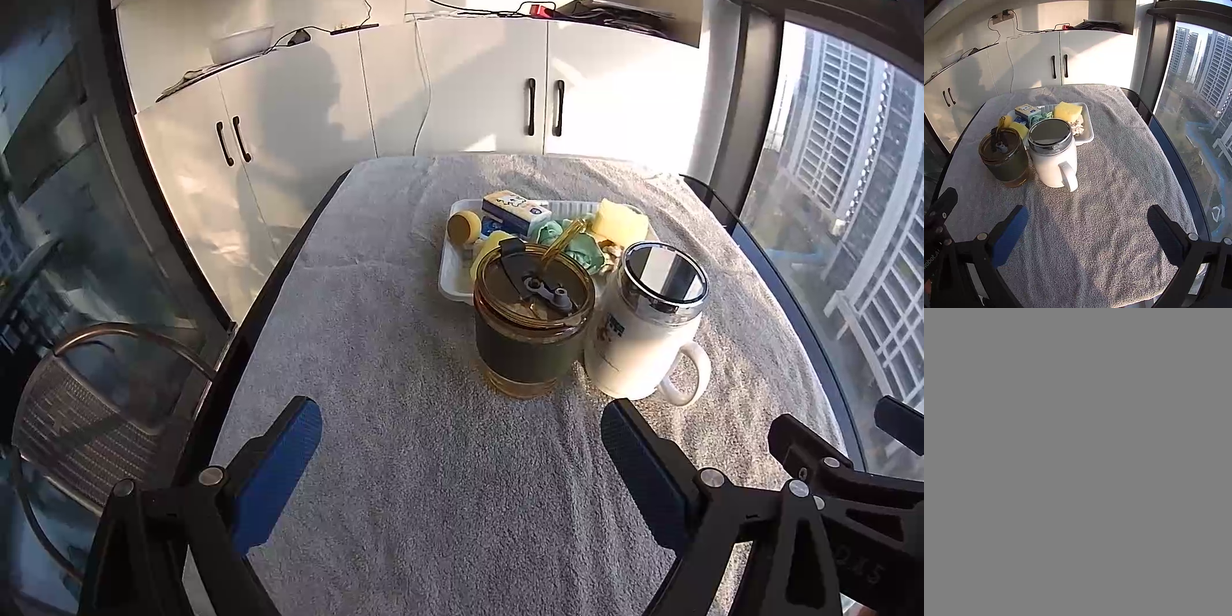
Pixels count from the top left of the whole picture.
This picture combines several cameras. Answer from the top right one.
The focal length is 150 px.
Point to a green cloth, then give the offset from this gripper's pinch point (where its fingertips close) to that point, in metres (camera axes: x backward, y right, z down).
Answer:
(1039, 116), offset (-0.271, -0.119, -0.152)

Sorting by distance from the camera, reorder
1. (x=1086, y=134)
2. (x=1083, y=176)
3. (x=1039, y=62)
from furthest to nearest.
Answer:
(x=1039, y=62)
(x=1086, y=134)
(x=1083, y=176)

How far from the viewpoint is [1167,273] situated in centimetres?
16.0

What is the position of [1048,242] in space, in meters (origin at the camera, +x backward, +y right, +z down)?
(-0.222, -0.056, 0.156)

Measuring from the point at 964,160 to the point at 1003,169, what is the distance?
25.7 centimetres

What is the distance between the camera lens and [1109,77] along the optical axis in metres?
0.708

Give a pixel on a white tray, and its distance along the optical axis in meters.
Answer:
(1087, 137), 0.360 meters

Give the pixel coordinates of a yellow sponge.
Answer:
(1068, 111)

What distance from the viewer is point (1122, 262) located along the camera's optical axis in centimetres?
19.0

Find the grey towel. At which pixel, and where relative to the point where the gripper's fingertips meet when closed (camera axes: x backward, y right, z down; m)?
(1110, 189), offset (-0.163, 0.058, 0.028)

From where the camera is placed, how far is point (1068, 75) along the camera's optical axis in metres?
0.684

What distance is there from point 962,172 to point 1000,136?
220 mm

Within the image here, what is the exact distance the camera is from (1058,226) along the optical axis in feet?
0.794

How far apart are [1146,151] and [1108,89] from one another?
1.280 feet

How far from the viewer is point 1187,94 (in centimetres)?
57.8

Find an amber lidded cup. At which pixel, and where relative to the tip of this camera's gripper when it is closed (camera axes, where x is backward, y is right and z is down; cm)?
(1005, 160), offset (-10.0, -13.3, -3.7)

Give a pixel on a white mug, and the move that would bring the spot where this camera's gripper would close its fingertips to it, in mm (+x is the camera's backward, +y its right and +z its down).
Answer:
(1054, 159), offset (-107, -46, -38)

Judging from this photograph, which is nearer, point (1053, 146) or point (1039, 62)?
point (1053, 146)

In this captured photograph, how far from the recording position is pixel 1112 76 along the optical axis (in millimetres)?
700

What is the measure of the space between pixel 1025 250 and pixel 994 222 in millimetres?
90

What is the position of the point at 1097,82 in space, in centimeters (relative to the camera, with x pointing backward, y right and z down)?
(-72.5, 10.4, -39.7)

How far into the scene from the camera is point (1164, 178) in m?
0.301

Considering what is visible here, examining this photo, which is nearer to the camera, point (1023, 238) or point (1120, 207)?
point (1023, 238)
